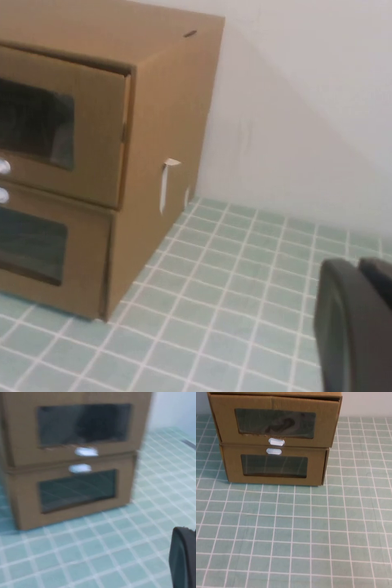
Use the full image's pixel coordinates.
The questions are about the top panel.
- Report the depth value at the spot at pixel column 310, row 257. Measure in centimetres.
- 70.7 cm
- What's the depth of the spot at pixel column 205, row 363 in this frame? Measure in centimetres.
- 50.0 cm
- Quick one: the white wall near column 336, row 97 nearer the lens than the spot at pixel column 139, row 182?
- No
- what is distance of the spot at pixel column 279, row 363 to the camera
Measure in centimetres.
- 51.7 cm
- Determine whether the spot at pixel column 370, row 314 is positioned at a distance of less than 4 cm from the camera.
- No
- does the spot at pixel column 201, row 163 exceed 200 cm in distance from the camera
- No
